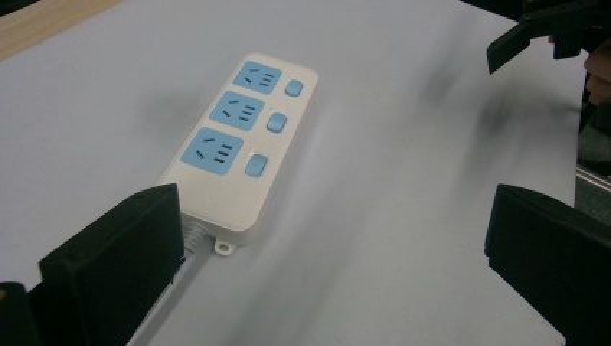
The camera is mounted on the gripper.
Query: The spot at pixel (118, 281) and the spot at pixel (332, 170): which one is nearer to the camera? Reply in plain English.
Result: The spot at pixel (118, 281) is in front.
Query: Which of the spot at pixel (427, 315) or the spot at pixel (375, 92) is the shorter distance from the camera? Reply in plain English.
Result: Looks like the spot at pixel (427, 315).
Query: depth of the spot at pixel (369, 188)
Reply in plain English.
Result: It's 252 millimetres away.
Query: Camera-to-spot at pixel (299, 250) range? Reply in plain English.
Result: Depth: 218 millimetres.
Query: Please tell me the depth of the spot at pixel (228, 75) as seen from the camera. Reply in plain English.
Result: Somewhere near 305 millimetres.
